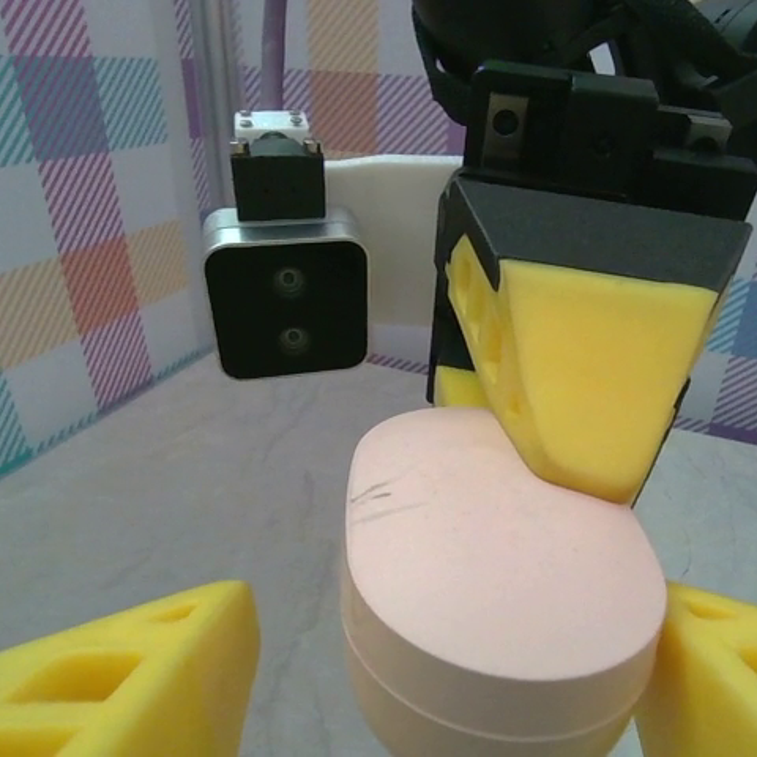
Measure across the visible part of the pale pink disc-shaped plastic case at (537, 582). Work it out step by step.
Actual size ≈ 3.8 cm
Endpoints: (341, 582), (664, 582)
Size in pixels = 664 − 341 = 323 px
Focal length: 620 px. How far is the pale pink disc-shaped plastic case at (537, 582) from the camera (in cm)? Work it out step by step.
Depth = focal length × actual size ÷ size in pixels = 620 × 3.8 ÷ 323 = 7.3 cm
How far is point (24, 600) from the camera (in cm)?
43.8
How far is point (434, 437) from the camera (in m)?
0.10
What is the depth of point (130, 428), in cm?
64.2
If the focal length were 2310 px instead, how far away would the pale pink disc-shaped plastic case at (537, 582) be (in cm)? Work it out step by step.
Depth = focal length × actual size ÷ size in pixels = 2310 × 3.8 ÷ 323 = 27.2 cm
